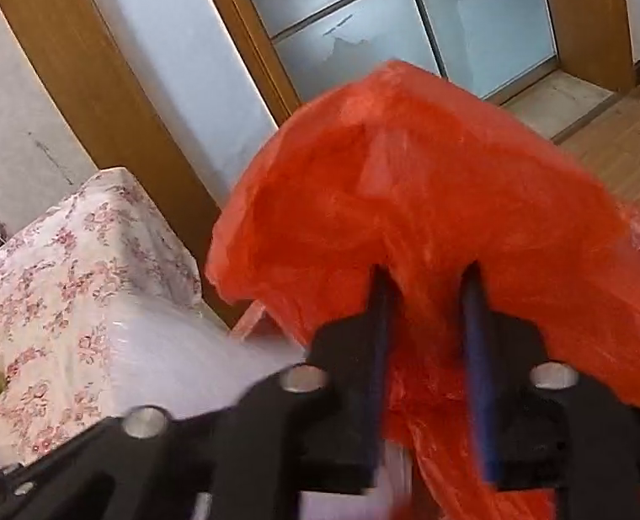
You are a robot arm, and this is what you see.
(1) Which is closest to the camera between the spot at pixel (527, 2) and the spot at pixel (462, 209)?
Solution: the spot at pixel (462, 209)
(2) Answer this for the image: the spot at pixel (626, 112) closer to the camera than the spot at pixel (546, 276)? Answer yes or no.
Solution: no
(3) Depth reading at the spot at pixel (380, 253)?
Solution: roughly 104 millimetres
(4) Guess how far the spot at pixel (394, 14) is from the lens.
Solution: roughly 1297 millimetres
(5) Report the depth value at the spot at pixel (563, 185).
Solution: roughly 100 millimetres
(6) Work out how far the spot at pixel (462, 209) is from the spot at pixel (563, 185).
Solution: roughly 25 millimetres
